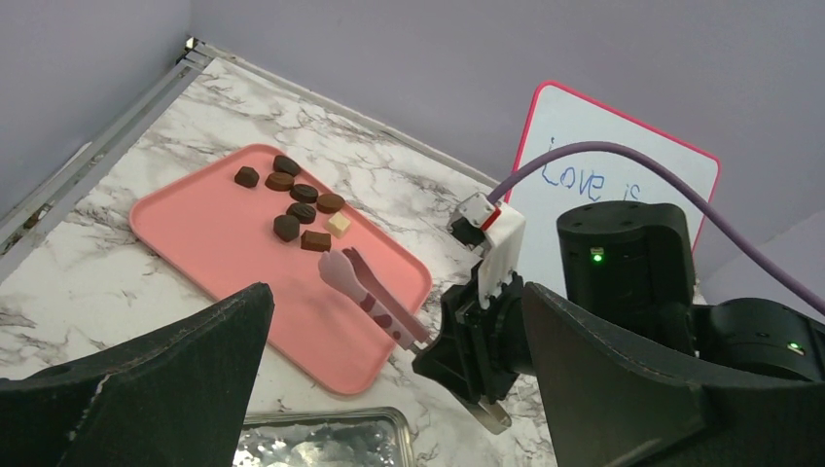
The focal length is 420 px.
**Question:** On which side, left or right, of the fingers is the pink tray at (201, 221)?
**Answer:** Left

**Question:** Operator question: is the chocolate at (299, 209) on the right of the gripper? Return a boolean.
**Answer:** False

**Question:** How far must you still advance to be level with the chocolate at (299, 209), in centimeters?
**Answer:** 28.3 cm

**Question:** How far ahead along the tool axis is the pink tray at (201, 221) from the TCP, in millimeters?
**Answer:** 233 mm

